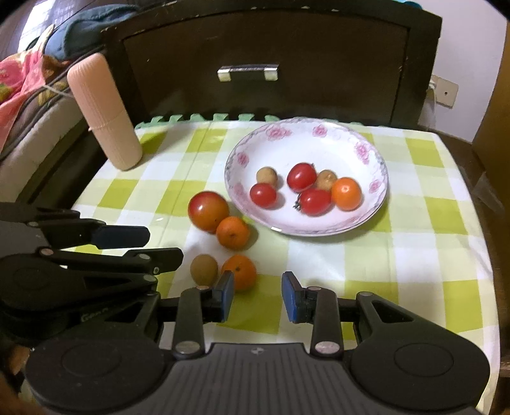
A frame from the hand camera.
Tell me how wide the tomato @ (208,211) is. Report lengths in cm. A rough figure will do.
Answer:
I'd put it at 4 cm.
